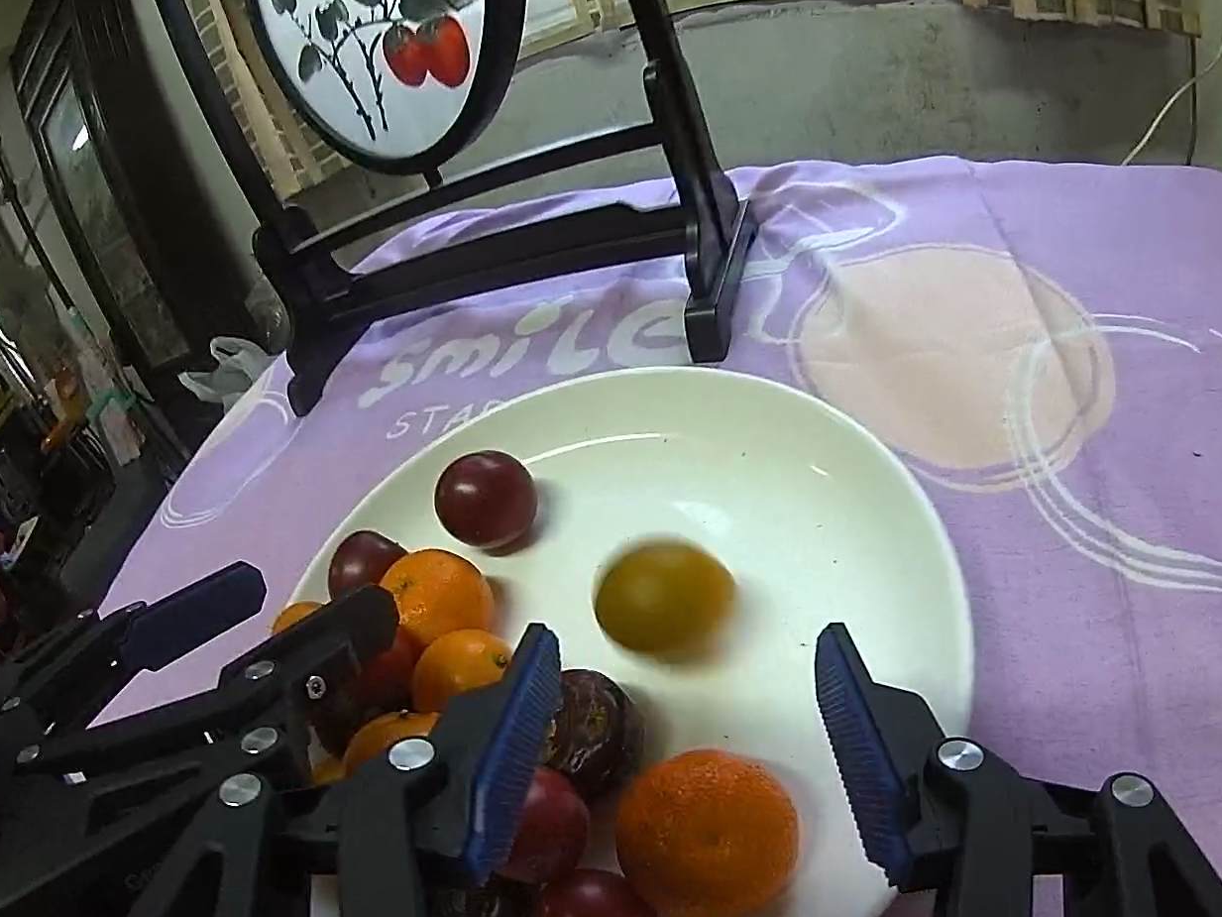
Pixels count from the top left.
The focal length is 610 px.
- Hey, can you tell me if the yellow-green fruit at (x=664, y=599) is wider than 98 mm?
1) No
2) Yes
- 1) No
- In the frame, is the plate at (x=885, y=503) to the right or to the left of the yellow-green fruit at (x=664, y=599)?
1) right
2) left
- 1) right
